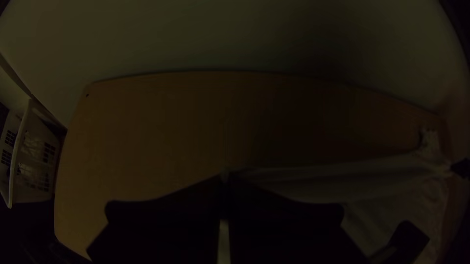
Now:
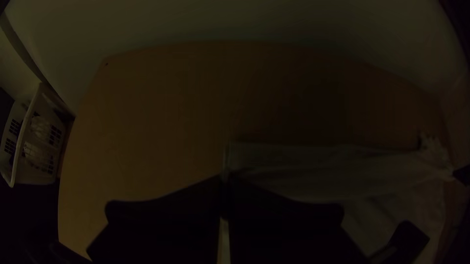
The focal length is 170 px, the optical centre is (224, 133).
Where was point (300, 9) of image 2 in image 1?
[325, 32]
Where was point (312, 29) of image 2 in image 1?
[335, 57]
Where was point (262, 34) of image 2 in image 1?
[273, 62]
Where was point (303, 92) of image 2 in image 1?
[321, 156]
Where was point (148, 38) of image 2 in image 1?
[131, 65]
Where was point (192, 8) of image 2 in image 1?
[181, 28]
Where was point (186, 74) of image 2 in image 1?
[174, 127]
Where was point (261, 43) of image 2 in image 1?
[272, 77]
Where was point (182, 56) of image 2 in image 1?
[170, 97]
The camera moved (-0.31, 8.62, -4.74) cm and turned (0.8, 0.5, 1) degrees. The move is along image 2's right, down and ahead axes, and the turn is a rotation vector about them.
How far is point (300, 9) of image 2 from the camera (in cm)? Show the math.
In image 1: (325, 32)
Lens distortion: too large to triangulate
Depth by eye ≈ 21.7 cm
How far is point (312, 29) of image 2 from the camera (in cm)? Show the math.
In image 1: (335, 57)
Lens distortion: too large to triangulate
Depth by eye ≈ 25.2 cm
